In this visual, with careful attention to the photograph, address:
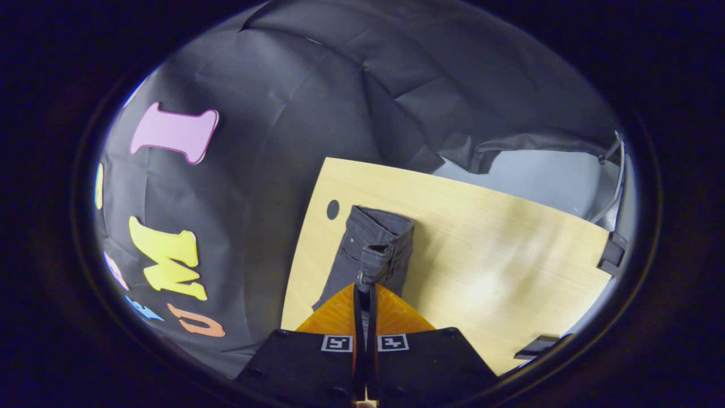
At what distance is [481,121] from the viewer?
66.6cm

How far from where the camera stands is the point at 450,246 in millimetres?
247

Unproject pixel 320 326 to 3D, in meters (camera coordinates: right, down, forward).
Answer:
(-0.023, 0.071, 0.076)

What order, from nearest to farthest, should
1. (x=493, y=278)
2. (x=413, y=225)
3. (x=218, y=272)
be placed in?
(x=493, y=278), (x=413, y=225), (x=218, y=272)

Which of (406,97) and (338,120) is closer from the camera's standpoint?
(338,120)

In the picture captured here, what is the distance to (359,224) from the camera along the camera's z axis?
36.7 centimetres

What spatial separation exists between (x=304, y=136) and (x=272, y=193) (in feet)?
0.73

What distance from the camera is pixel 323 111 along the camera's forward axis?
0.50 meters

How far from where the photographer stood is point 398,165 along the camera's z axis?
3.051 feet

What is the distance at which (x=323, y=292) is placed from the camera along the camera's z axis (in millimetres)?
439

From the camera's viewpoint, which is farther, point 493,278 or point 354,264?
point 354,264

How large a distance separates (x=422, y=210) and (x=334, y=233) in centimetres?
25.1

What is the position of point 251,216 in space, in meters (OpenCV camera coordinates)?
(-0.339, 0.028, 0.478)

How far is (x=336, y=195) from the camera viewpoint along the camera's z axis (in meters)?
0.48

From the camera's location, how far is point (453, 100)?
0.59m

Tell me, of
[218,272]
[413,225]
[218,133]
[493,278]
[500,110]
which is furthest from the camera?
[500,110]

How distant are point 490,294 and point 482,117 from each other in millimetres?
874

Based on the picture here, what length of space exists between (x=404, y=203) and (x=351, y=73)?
556 mm

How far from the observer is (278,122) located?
0.44 meters

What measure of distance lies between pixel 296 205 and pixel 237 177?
0.729ft

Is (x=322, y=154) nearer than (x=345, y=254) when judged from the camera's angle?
No

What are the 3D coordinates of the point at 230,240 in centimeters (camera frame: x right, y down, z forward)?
(-41.1, 11.1, 44.6)

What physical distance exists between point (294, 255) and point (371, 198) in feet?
1.40
